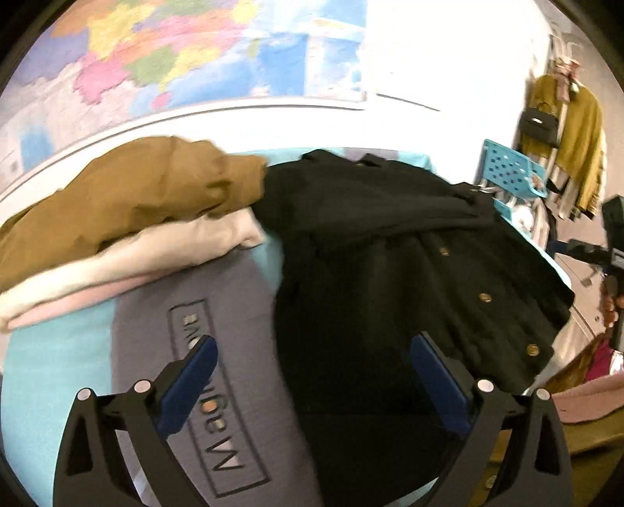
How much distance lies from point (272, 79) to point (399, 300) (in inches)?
17.19

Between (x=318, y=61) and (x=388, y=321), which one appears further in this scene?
(x=318, y=61)

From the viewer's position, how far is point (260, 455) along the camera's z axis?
0.119 m

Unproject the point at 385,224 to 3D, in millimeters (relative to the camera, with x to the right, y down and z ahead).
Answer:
(87, -50, 275)

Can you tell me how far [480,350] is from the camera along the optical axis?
16.6 cm

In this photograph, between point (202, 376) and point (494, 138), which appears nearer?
point (202, 376)

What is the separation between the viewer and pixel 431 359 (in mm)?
85

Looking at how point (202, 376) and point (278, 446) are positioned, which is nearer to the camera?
point (202, 376)

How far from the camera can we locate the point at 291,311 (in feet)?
0.669

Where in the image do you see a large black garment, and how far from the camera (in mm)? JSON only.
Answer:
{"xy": [390, 265], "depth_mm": 246}

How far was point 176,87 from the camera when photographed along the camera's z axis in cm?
27.3

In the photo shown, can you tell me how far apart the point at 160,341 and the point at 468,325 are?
283 mm

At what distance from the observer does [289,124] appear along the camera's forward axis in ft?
1.439

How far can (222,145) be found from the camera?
40.3 centimetres

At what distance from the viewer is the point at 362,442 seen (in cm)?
12.2

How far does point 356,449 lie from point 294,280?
0.514 feet

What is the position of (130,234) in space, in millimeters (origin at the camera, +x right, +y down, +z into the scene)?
(-177, -30, 183)

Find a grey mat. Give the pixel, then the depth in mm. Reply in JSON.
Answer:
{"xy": [218, 312], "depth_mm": 205}

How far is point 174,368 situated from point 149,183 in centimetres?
18.1
